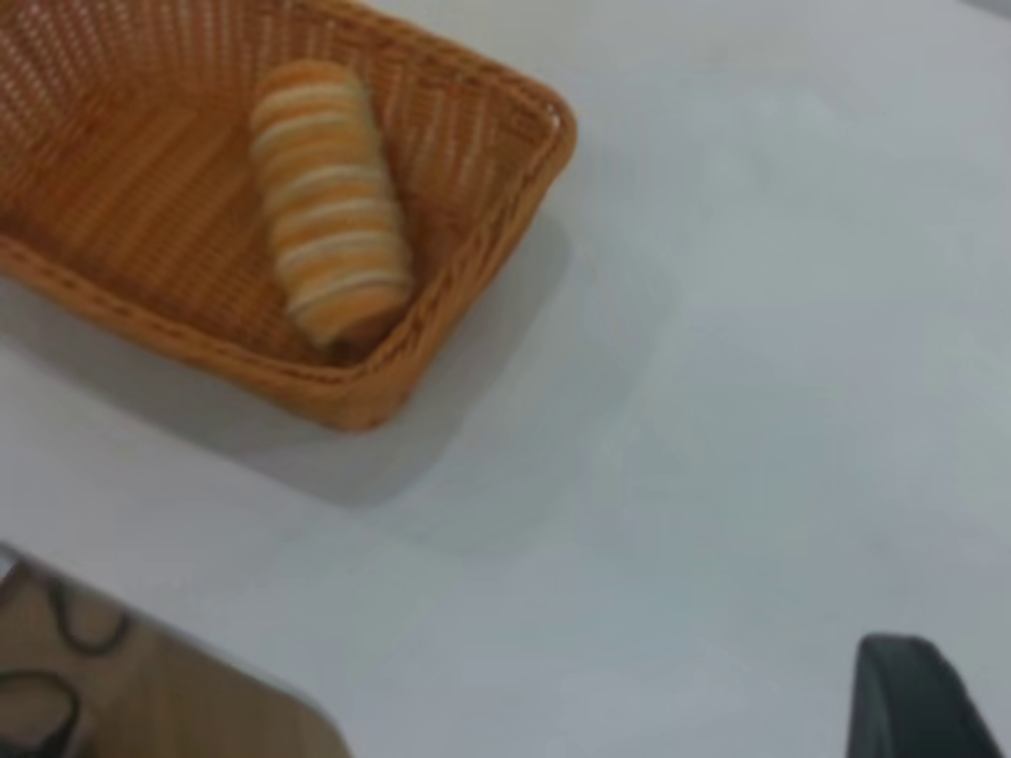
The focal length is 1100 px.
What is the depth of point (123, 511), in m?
0.496
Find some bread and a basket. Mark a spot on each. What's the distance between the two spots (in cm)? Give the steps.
Bread: at (343, 260), depth: about 50.3 cm
Basket: at (130, 203), depth: about 56.6 cm
Gap in the image plane: about 12.7 cm
Depth gap = 56.6 - 50.3 = 6.3 cm
Distance = sqrt(gap in the image plane^2 + depth gap^2) = sqrt(12.7^2 + 6.3^2) = 14.2 cm
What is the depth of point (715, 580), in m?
0.501
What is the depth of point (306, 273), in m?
0.507
